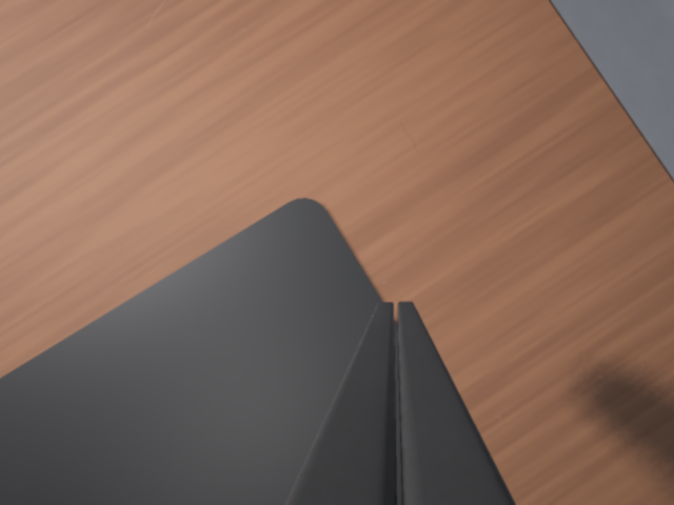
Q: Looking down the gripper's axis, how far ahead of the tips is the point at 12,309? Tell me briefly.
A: Roughly 5.8 cm.
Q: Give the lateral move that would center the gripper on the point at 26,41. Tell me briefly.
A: Approximately 13.8 cm left.
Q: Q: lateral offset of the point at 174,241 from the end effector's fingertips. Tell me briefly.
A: 8.1 cm left to line up with the point at 174,241.
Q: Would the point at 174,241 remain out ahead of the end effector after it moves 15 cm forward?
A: no
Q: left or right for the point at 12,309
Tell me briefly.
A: Looks like left.
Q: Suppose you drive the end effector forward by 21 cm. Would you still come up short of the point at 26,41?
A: no
